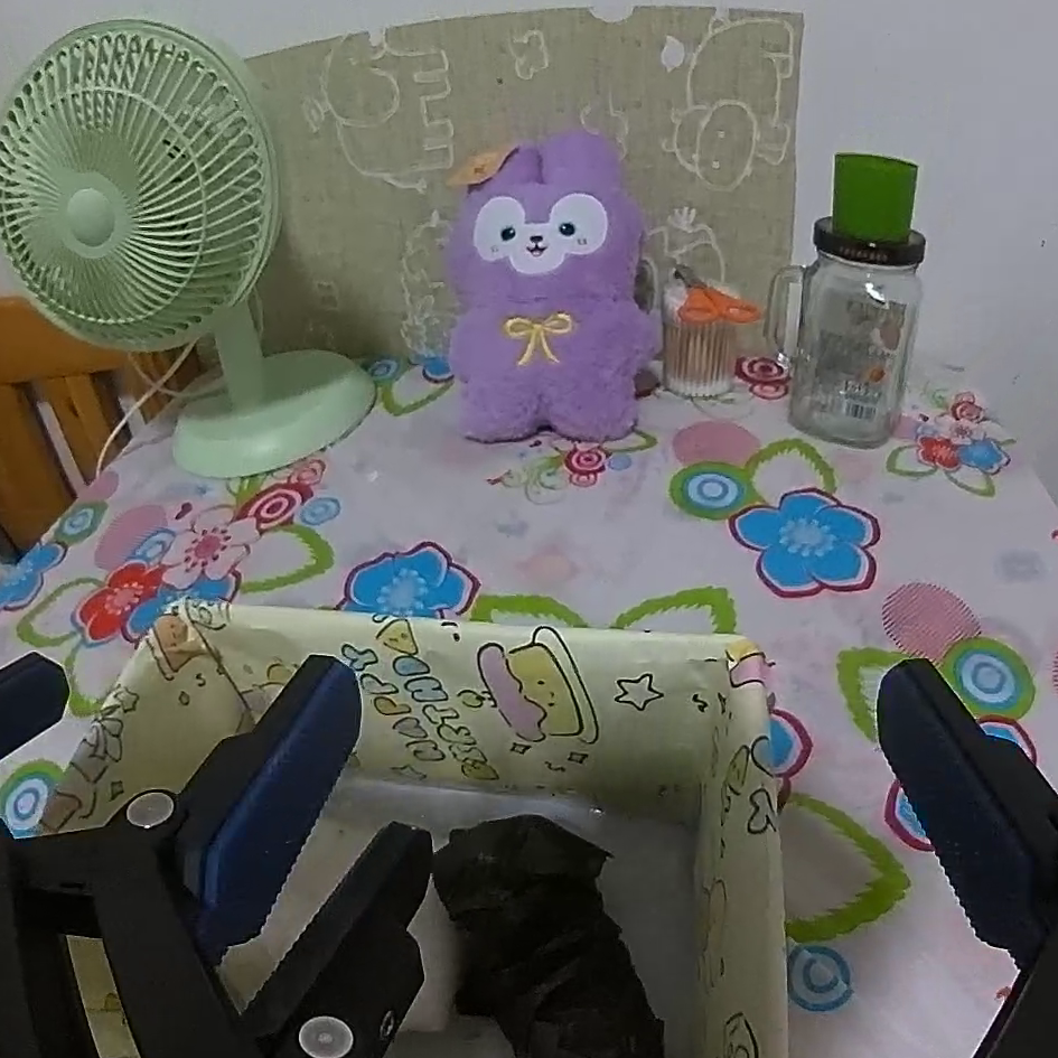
Suppose a detector swapped the horizontal pixel positions of the green desk fan and the purple plush toy, with x growing rightward. Would the x-value it gives the purple plush toy be too large or too small?
Answer: too small
If this photo were converted to a disparity image with closer points shown lighter, which would be darker, the purple plush toy or the green desk fan?
Answer: the purple plush toy
After exchanging the positions of the purple plush toy and the green desk fan, would the camera see the green desk fan as the more distant of the two?
Answer: yes
Drawing a vertical divider line midway between the purple plush toy and the green desk fan, which side of it is the purple plush toy on, right or left?
Answer: right
